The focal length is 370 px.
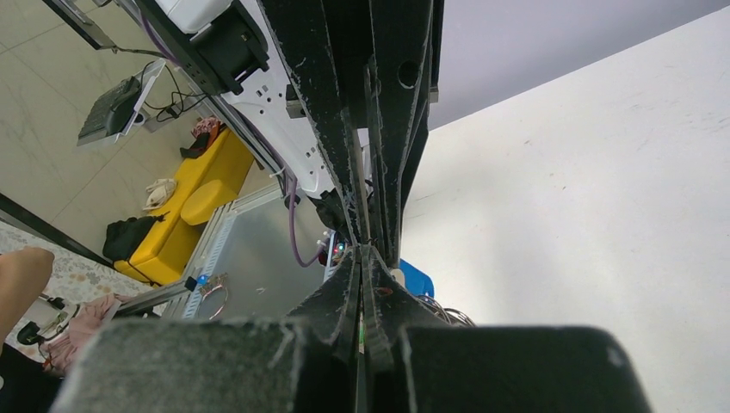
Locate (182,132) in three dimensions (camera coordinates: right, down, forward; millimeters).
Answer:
(-1629, -680, 3281)

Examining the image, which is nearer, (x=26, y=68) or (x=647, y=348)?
(x=647, y=348)

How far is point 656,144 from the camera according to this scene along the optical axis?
1.647 ft

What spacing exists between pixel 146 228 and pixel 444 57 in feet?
7.92

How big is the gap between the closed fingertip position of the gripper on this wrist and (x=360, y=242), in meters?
0.01

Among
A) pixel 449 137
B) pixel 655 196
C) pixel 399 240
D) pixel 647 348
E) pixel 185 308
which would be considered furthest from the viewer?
pixel 185 308

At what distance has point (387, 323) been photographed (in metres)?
0.07

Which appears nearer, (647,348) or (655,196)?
(647,348)

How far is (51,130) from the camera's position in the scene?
2326 mm

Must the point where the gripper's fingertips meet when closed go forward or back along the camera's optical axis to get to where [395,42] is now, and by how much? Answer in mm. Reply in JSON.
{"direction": "back", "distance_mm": 19}

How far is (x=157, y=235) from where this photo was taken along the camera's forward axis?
2381 millimetres

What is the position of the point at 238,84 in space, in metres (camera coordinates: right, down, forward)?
(-0.159, -0.155, 0.461)

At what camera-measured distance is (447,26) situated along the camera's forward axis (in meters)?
0.73

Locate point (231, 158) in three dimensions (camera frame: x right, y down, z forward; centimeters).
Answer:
(-111.6, -42.2, 307.8)

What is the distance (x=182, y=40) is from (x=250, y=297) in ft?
1.60

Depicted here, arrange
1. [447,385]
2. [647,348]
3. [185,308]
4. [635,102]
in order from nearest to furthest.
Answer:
[447,385]
[647,348]
[635,102]
[185,308]

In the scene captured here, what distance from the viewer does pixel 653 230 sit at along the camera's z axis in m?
0.43

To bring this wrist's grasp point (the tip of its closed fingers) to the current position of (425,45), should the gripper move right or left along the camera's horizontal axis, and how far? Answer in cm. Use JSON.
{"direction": "right", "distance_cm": 2.3}

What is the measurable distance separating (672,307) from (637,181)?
0.596 ft

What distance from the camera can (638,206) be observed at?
1.496 feet

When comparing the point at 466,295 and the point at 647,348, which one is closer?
the point at 647,348

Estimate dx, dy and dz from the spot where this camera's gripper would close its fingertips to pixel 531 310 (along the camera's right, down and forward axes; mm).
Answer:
(197, 101, 286)

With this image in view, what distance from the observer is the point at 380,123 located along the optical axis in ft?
0.47

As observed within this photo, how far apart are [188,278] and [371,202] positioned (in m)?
0.84

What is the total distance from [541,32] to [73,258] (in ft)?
8.62

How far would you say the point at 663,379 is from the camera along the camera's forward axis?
0.33 m

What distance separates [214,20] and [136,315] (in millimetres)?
798
